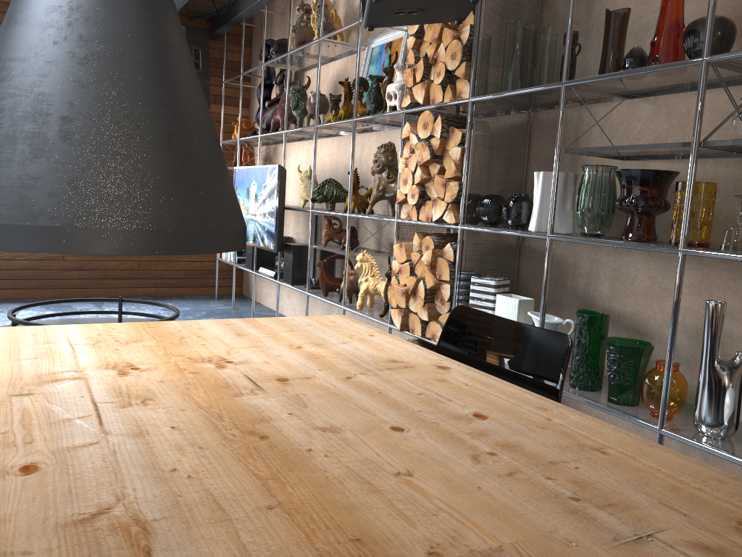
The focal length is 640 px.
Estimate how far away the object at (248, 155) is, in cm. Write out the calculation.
Edges: (247, 143), (248, 166)
Actual span ≈ 21.7 cm
Apparent span = √((248 − 247)² + (166 − 143)²) = 23 px
Depth = focal length × actual span ÷ apparent span = 640 × 21.7 ÷ 23 = 603.8 cm
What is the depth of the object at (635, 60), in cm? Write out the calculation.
Edges: (621, 61), (647, 61)
Actual span ≈ 9.1 cm
Apparent span = 647 − 621 = 26 px
Depth = focal length × actual span ÷ apparent span = 640 × 9.1 ÷ 26 = 224.0 cm
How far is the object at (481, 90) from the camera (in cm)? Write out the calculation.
Edges: (459, 78), (520, 110)
Actual span ≈ 32.1 cm
Apparent span = √((520 − 459)² + (110 − 78)²) = 69 px
Depth = focal length × actual span ÷ apparent span = 640 × 32.1 ÷ 69 = 297.7 cm
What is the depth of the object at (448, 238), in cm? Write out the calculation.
Edges: (421, 241), (480, 233)
Actual span ≈ 30.5 cm
Apparent span = √((480 − 421)² + (241 − 233)²) = 60 px
Depth = focal length × actual span ÷ apparent span = 640 × 30.5 ÷ 60 = 325.3 cm
